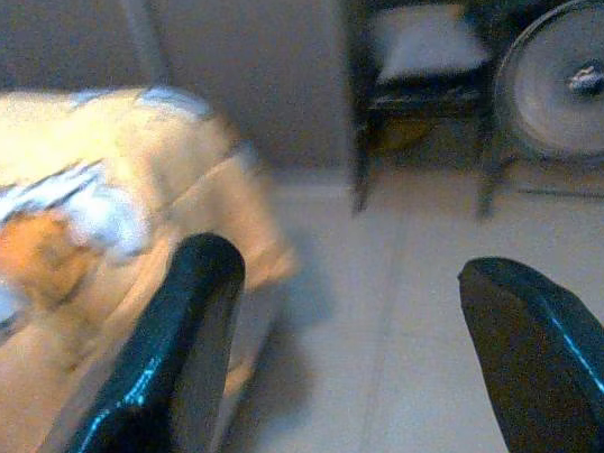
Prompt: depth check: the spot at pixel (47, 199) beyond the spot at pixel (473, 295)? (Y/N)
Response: Y

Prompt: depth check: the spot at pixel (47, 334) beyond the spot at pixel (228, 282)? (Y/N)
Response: Y

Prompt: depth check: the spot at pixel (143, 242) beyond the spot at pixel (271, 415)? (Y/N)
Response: N

